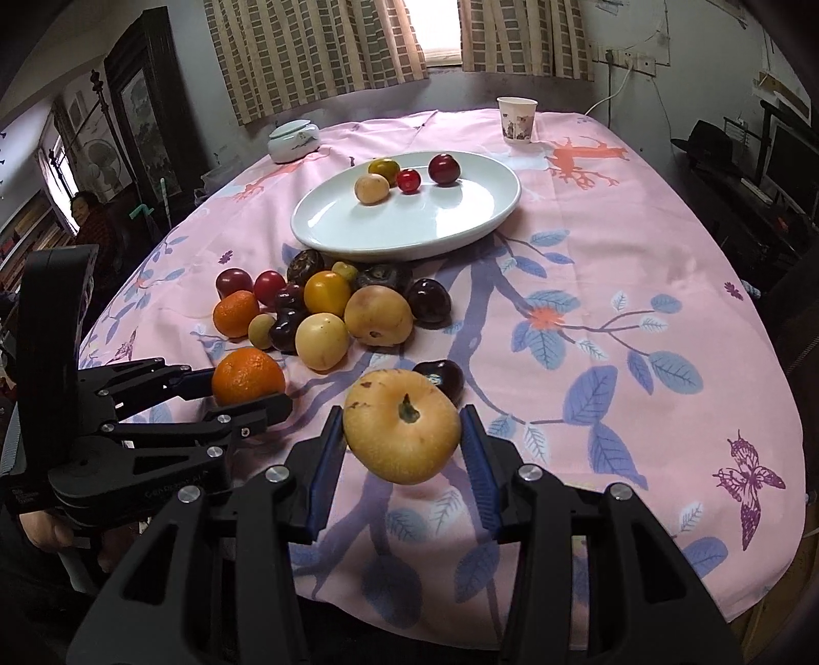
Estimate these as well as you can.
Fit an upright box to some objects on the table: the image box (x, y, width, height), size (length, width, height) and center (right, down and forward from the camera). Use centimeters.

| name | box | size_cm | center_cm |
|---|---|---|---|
| pale yellow plum | [295, 313, 55, 58] | [3.6, 2.7, 2.9] | [-5.8, 0.9, 20.8] |

